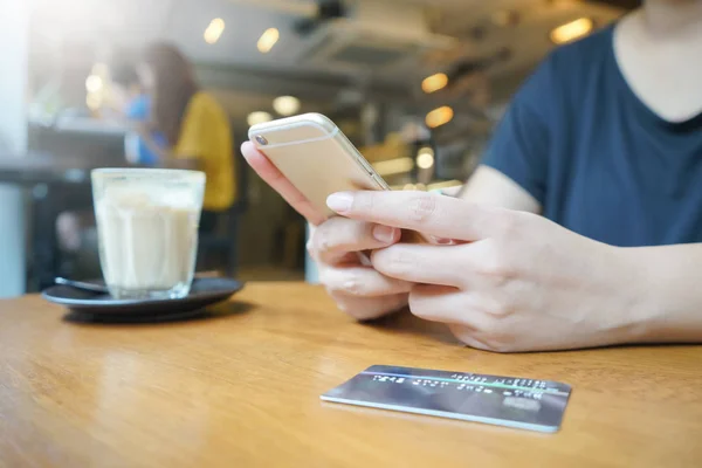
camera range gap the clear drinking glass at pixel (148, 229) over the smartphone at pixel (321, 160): 115 millimeters
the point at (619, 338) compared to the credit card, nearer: the credit card
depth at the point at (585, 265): 379 millimeters
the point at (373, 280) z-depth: 425 millimeters
